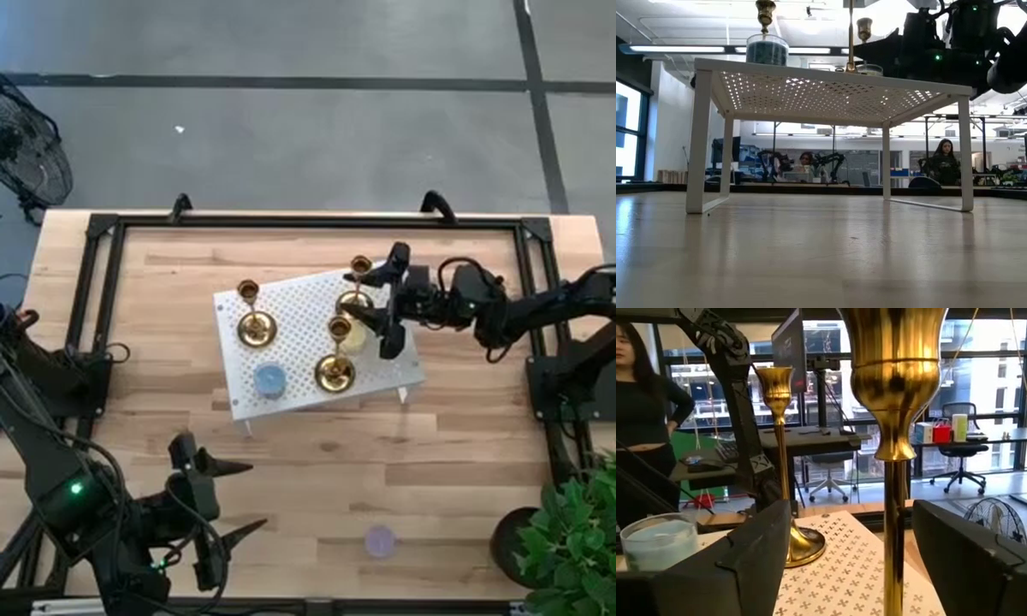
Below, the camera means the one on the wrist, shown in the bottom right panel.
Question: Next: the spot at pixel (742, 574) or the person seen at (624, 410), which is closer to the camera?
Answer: Going with the spot at pixel (742, 574).

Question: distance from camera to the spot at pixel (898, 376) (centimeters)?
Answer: About 6.9 cm.

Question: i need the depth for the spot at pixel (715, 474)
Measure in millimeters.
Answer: Estimated at 979 mm.

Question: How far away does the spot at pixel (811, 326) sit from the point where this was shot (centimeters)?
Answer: About 345.4 cm.

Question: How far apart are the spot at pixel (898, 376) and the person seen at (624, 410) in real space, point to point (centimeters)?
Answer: It comes to 172.5 cm.

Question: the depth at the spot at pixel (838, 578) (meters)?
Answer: It's roughly 0.213 m from the lens.

